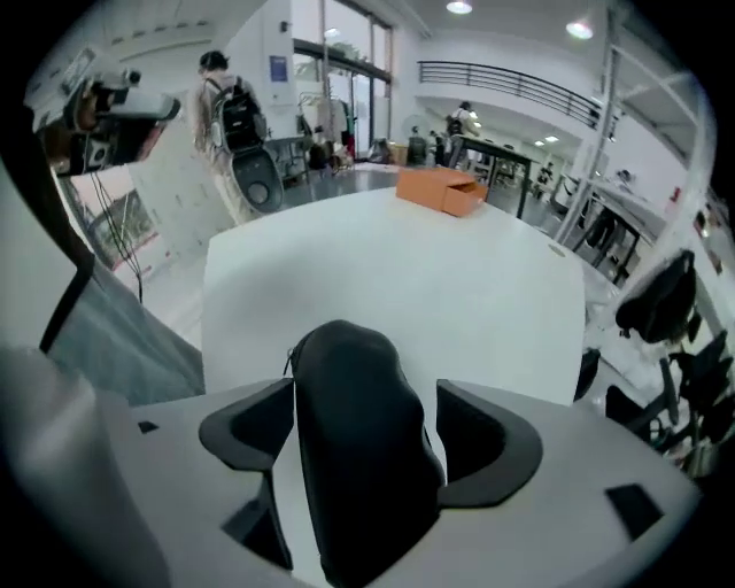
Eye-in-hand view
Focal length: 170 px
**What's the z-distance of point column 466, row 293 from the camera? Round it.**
roughly 0.23 m

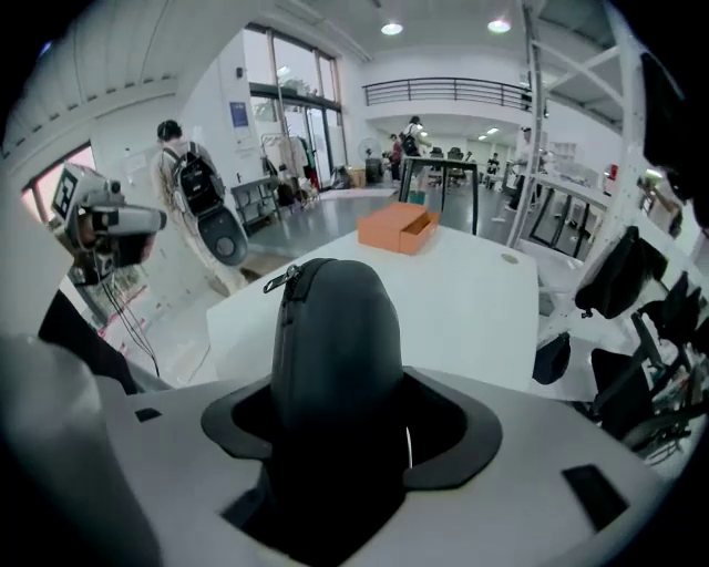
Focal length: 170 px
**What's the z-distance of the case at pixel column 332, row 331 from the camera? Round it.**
roughly 0.07 m

